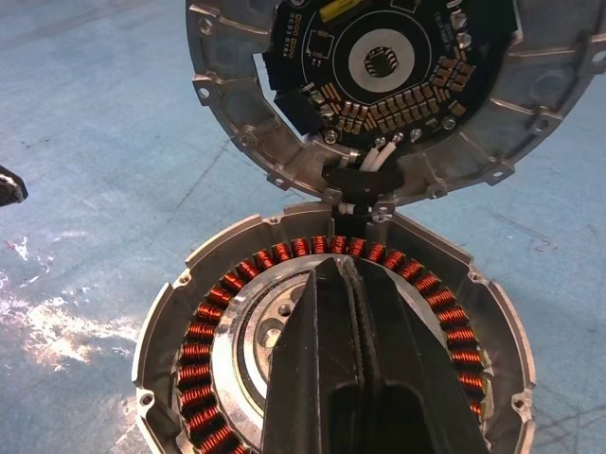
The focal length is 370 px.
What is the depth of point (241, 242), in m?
0.119
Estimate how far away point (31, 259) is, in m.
0.163
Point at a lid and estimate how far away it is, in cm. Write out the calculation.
Location: (404, 101)
Endpoints: (209, 106), (572, 106)
Apparent size = 572 - 209 = 363 px
Physical size ≈ 9.0 cm
Depth = focal length · physical size / apparent size = 370 · 9.0 / 363 = 9.2 cm
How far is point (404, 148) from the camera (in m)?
0.108
